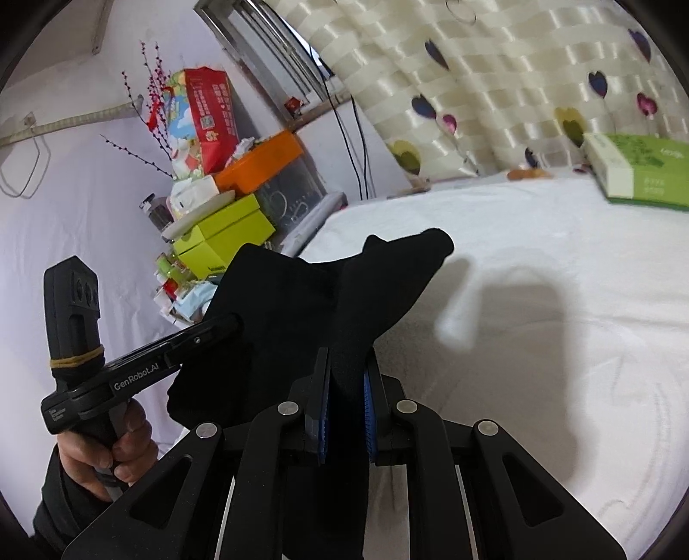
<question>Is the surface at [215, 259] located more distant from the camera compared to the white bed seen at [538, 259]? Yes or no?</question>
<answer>Yes.</answer>
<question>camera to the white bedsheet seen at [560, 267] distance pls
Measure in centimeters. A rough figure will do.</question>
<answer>I'd estimate 18 centimeters.</answer>
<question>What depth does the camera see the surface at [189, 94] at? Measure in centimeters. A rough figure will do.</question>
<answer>I'd say 42 centimeters.</answer>
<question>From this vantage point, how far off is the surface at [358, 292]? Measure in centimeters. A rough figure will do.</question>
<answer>Approximately 14 centimeters.</answer>
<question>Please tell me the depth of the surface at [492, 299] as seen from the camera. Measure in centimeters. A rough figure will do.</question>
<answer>Its depth is about 20 centimeters.</answer>
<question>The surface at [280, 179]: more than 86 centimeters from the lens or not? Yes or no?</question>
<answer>No.</answer>
